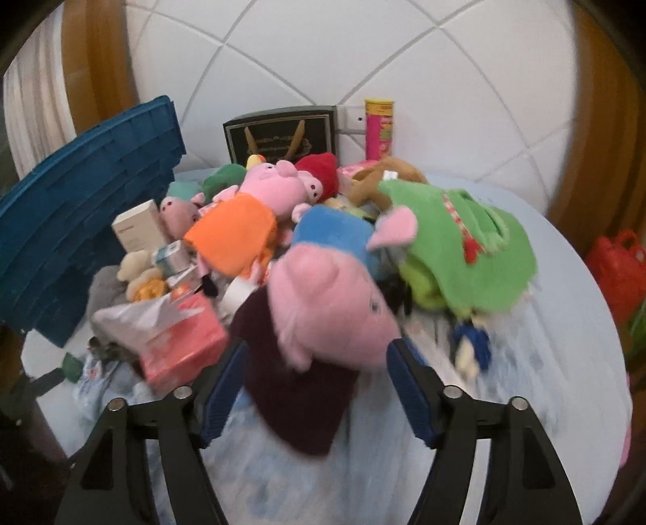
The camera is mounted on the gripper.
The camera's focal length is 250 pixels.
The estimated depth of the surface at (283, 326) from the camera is 7.1 inches.
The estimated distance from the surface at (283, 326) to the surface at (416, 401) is 4.7 inches.
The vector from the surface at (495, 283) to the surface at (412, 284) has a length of 3.7 inches.
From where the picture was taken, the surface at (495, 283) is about 8.4 inches away.
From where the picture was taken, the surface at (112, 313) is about 6.7 inches away.
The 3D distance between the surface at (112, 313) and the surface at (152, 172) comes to 16.2 inches.
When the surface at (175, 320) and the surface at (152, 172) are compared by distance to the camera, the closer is the surface at (175, 320).
